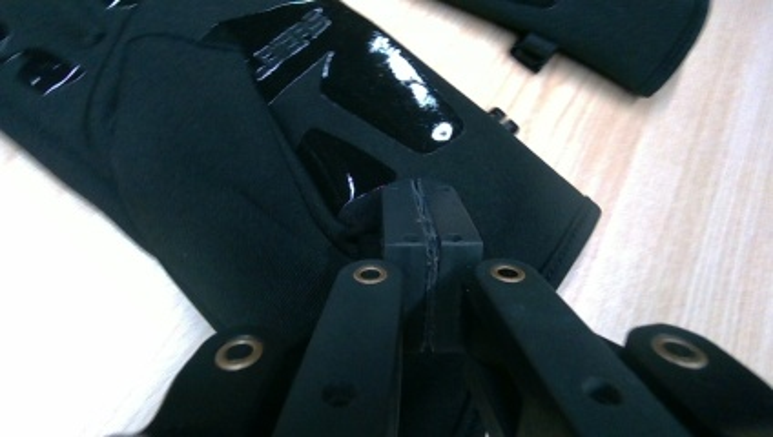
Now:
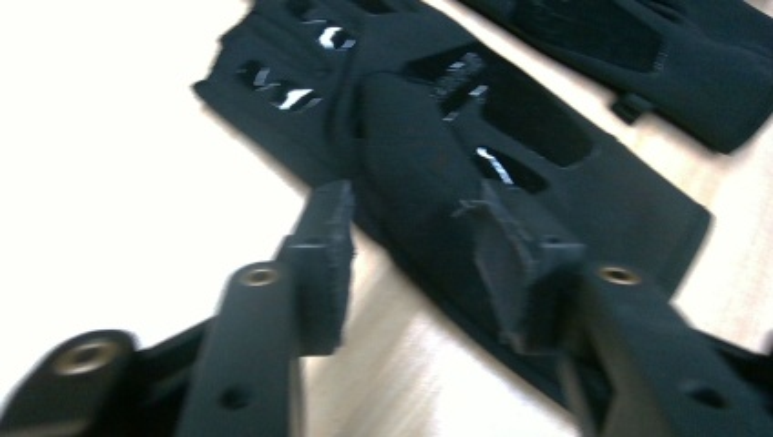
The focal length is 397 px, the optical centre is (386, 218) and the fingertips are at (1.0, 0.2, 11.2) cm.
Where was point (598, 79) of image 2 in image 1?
[493, 19]
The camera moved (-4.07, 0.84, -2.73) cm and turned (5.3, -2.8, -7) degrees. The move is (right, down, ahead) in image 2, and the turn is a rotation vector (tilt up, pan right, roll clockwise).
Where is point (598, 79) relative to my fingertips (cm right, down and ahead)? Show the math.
Match in image 1: (493, 19)
Lens distortion: small
Without the rotation = (493, 19) rotated by (-5.3, 2.8, 7) degrees = (530, 75)
Disparity in x = 530 - 598 = -68 px
Pixels from centre = 530 - 386 = 144 px
Depth = (focal length * move right - pixels from centre * move ahead) / disparity = (397 * (-4.07) - 144 * (-2.73)) / (-68) = (-1615.79 - (-393.12)) / (-68) = -1222.67 / (-68) = 18.0 cm
Right of the camera = (x - centre x) * depth / focal length = (598 - 386) * 18.0 / 397 = 9.6 cm
Down from the camera = (y - centre y) * depth / focal length = (79 - 218) * 18.0 / 397 = -6.3 cm
From the fingertips = (right, down, depth) - fingertips = (9.6, -6.3, 18.0) - (1.0, 0.2, 11.2) = (8.6, -6.5, 6.8) cm
Would closing now pinch that exact spot? no
